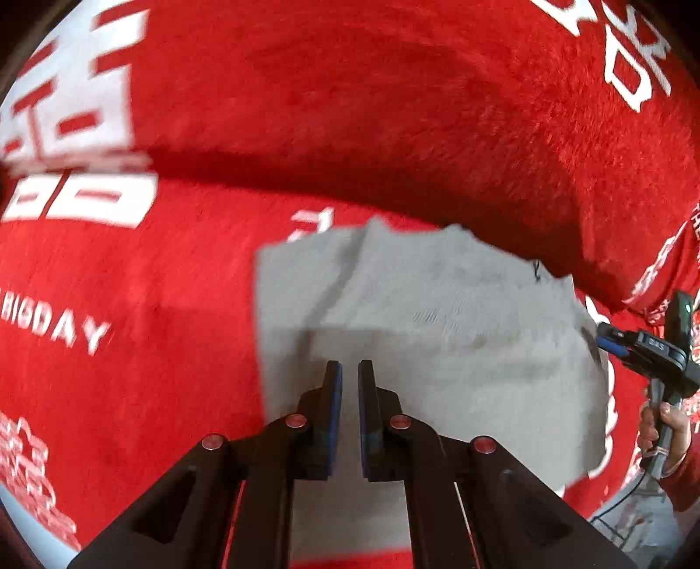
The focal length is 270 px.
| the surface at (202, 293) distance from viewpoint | 0.184 metres |
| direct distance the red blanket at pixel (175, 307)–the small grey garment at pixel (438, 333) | 0.194 metres |
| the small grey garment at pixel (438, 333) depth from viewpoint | 0.173 metres |
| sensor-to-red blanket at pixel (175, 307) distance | 0.177 metres |
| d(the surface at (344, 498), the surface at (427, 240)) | 0.192 metres |
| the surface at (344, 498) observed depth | 0.131 metres |
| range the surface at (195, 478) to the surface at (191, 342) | 0.142 metres |
